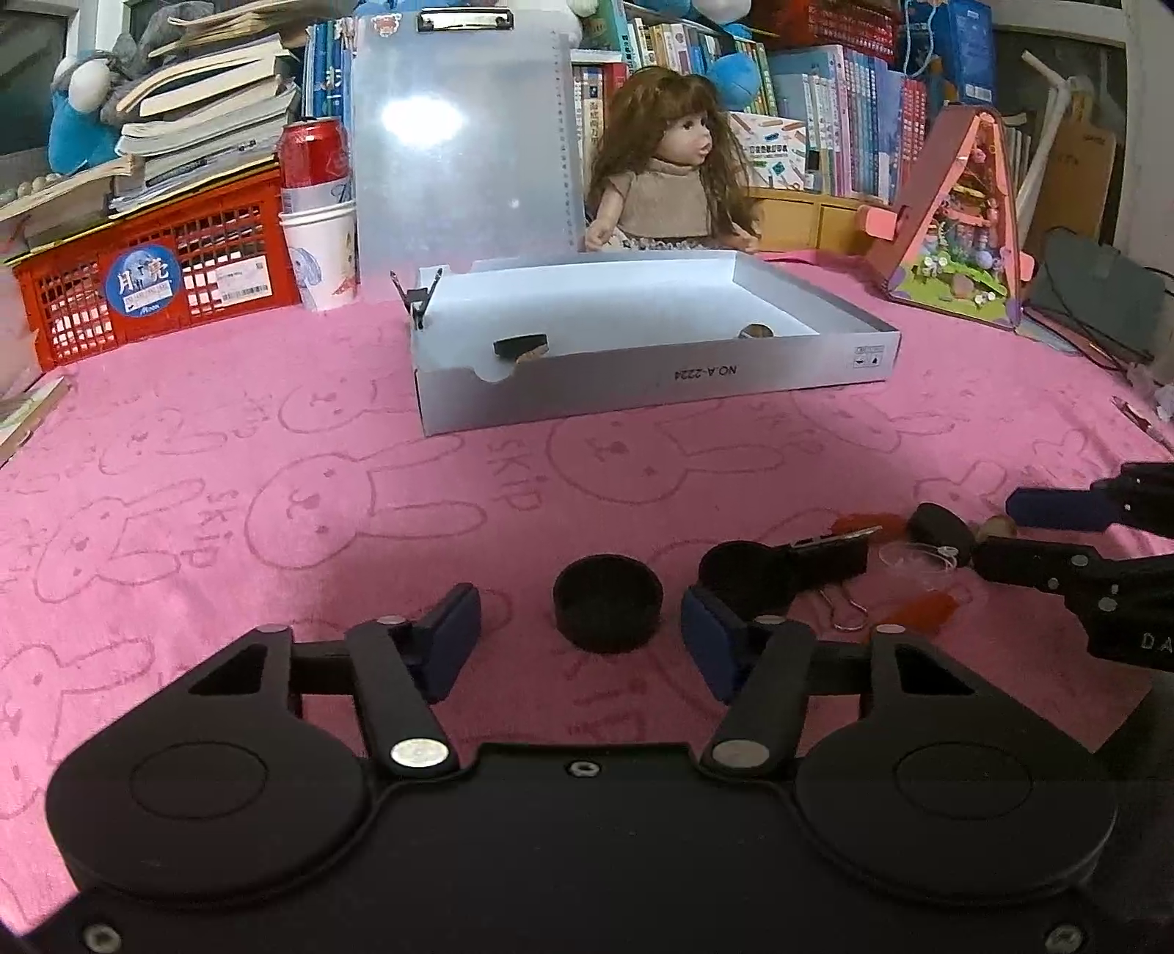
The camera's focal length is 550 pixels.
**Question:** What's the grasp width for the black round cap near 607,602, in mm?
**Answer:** 32

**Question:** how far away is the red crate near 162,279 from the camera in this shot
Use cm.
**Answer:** 42.6

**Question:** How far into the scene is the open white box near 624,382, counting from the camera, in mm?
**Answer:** 270

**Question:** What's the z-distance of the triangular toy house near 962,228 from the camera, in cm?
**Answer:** 44.9

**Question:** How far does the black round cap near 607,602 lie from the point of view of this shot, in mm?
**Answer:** 161

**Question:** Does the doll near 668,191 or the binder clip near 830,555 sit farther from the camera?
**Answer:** doll

